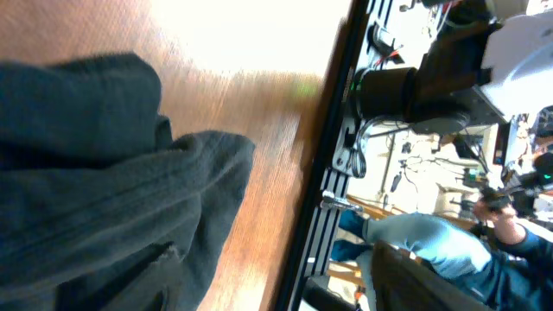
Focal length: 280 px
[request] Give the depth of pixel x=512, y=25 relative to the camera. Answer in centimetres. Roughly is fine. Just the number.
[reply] 21
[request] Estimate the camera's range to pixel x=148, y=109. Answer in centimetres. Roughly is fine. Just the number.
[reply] 20
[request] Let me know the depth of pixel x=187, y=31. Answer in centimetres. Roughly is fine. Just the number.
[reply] 21
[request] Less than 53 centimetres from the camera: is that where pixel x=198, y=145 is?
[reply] yes
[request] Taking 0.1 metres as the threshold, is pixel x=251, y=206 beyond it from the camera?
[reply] yes
